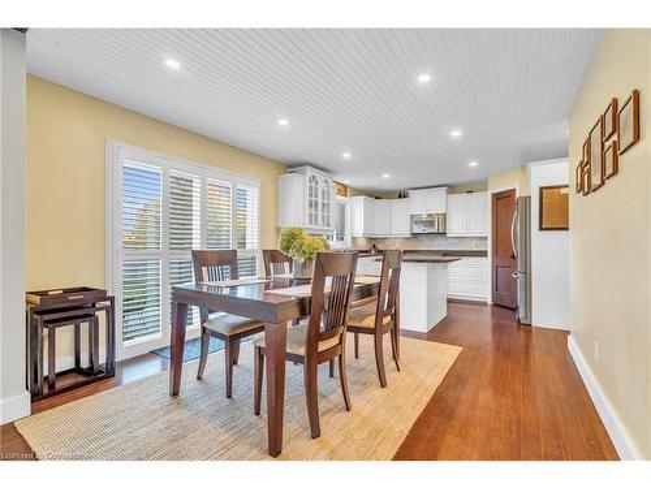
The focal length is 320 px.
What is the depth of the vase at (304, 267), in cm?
252.7
